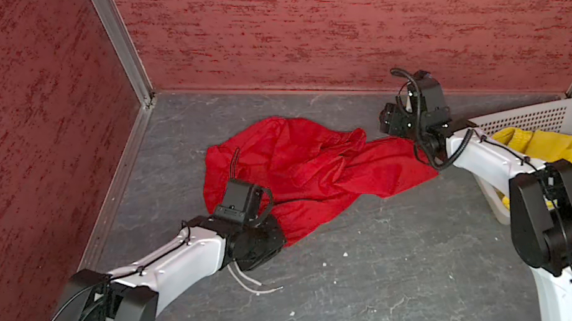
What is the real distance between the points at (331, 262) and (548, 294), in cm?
43.4
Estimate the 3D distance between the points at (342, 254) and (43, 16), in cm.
74.4
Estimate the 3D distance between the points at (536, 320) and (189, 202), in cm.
76.2
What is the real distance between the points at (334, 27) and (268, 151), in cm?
34.3
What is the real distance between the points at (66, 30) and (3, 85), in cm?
21.5
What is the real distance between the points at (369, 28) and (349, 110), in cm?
22.9
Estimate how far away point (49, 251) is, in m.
0.868
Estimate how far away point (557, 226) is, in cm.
58.8
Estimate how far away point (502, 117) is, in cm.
106.4
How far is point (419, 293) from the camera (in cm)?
89.1
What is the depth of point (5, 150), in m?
0.751
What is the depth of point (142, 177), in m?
1.062
